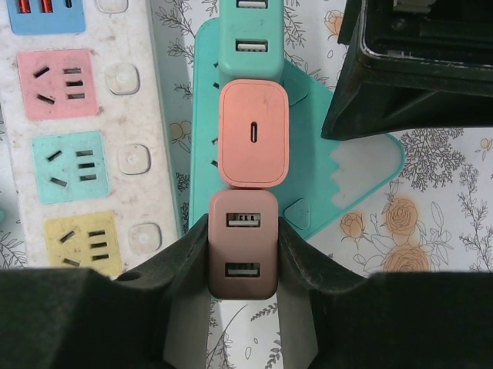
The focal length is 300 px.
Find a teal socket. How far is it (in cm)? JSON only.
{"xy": [71, 167], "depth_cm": 15.3}
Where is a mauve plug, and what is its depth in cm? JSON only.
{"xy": [243, 246], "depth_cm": 11.3}
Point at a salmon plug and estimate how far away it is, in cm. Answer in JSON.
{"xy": [254, 132], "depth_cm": 11.6}
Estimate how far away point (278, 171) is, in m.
0.116
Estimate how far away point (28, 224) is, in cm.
15.0
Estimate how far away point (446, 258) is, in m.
0.231
